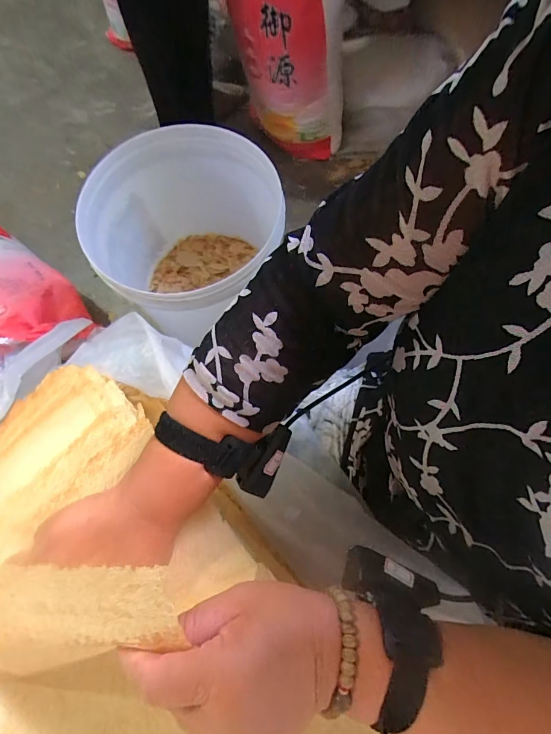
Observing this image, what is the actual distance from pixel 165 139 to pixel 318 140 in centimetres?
65.0

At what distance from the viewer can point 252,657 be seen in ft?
0.662

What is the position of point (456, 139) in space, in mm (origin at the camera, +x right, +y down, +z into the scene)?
(95, -119, 192)

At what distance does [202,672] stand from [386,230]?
272mm

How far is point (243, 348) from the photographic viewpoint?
281 millimetres

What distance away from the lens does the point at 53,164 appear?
4.042 ft

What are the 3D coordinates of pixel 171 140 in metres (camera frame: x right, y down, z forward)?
(-0.250, -0.546, 0.885)

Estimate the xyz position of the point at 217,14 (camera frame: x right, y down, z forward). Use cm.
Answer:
(-20.2, -123.3, 128.6)

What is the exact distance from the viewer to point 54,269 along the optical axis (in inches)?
44.91

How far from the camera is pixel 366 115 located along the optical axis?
123.3 cm

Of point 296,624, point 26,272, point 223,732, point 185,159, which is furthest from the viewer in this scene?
point 26,272

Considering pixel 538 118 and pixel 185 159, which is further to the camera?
pixel 185 159

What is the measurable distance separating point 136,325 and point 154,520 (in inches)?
13.10

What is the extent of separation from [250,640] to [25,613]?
16.9cm

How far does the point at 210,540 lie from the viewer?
1.101 feet

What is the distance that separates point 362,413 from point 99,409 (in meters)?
0.320

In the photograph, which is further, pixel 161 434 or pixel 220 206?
pixel 220 206

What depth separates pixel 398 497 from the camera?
41.0 centimetres

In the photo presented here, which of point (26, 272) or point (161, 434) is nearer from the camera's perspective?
point (161, 434)

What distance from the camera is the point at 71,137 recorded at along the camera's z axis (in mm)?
1365

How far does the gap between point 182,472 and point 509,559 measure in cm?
25.5

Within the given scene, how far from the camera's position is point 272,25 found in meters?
0.953

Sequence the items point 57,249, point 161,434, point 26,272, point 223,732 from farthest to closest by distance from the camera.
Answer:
point 57,249, point 26,272, point 161,434, point 223,732
